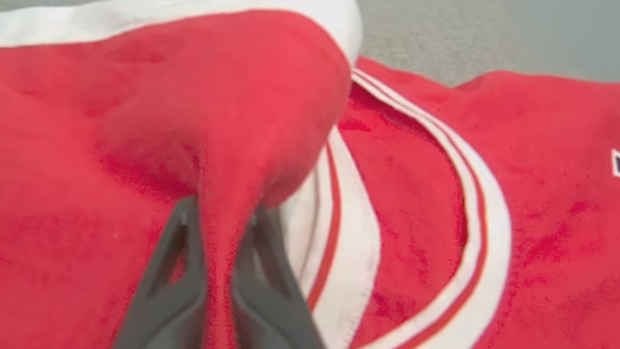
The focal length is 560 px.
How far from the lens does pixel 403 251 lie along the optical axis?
181 millimetres

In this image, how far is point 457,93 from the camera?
24.4 cm

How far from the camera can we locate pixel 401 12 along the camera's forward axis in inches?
13.44

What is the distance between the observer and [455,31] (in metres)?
0.339

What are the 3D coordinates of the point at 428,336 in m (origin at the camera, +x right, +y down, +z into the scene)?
(0.033, 0.047, 0.168)

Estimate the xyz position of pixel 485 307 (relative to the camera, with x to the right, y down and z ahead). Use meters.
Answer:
(0.052, 0.040, 0.177)

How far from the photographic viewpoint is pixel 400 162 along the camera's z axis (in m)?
0.203

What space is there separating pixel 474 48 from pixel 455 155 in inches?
5.75

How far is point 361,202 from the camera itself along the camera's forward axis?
18.7cm

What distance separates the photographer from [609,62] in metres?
0.845

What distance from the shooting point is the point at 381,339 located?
0.537 ft

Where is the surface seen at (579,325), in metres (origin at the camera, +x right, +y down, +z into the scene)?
(0.083, 0.047, 0.186)

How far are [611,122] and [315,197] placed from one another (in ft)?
0.460

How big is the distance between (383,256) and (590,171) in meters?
0.096

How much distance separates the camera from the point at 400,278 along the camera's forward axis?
0.577ft
